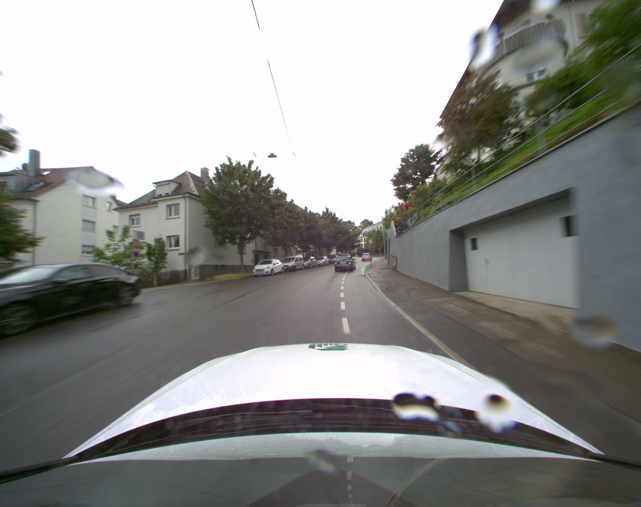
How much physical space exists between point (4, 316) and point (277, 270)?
699 inches

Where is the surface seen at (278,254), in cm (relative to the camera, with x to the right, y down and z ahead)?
(-721, 43, 3717)

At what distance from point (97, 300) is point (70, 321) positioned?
103 cm

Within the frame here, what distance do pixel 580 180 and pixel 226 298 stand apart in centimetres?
929

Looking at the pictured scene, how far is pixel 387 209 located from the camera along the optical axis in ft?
57.6

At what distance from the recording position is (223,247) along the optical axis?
25254 mm

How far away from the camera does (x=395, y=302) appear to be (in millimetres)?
7549

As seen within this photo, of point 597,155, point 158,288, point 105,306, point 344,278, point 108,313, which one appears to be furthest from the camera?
point 344,278

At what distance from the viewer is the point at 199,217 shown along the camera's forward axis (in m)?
22.1

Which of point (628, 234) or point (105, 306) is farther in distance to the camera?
point (105, 306)

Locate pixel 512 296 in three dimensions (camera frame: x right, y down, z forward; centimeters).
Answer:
(502, 117, 645)

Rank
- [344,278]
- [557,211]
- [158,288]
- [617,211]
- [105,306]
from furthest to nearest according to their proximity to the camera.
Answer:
[344,278] > [158,288] > [105,306] > [557,211] > [617,211]

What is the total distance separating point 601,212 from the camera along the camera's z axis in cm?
370

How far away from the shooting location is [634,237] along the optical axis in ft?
10.7

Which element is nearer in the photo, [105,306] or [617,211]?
[617,211]

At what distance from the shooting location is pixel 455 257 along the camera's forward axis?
880 centimetres

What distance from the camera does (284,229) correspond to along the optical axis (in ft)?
96.7

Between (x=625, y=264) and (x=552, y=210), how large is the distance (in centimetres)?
213

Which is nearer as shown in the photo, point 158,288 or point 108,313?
point 108,313

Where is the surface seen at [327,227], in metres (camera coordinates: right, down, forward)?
(0.41, -4.84, 47.37)

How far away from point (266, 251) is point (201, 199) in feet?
48.9

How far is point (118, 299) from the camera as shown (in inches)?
292

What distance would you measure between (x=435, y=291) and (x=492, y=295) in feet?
5.97
